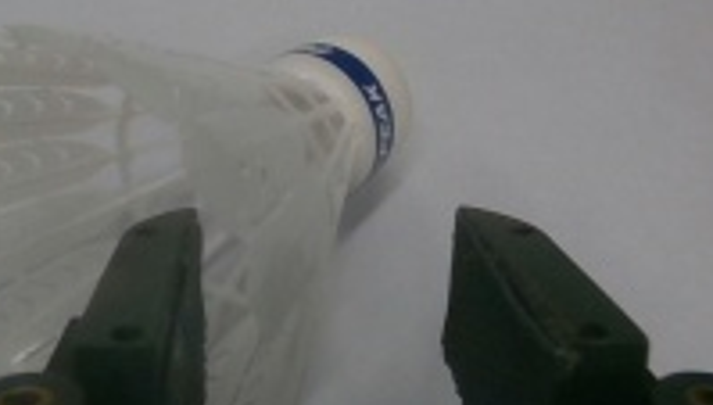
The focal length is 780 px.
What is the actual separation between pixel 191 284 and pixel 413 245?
0.07 metres

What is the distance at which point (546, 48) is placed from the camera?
7.25 inches

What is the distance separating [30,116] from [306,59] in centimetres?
4.4

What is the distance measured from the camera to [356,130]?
123mm

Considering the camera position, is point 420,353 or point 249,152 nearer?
point 249,152

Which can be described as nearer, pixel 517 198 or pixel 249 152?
pixel 249 152

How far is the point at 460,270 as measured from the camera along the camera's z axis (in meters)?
0.10

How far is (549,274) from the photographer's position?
8.6 centimetres

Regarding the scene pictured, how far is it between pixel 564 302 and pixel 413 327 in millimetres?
59

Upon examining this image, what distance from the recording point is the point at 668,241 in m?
0.17

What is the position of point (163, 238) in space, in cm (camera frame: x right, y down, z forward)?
(-2.2, 0.4, 8.7)

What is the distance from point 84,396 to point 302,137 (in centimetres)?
4.2

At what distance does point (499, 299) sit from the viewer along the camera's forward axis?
8.5cm

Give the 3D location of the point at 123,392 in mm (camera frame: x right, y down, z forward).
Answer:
(-21, 17, 66)

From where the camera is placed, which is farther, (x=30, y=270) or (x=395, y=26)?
(x=395, y=26)

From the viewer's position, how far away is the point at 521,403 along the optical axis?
0.263 ft

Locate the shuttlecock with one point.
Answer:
(209,134)

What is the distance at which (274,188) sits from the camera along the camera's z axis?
89 millimetres
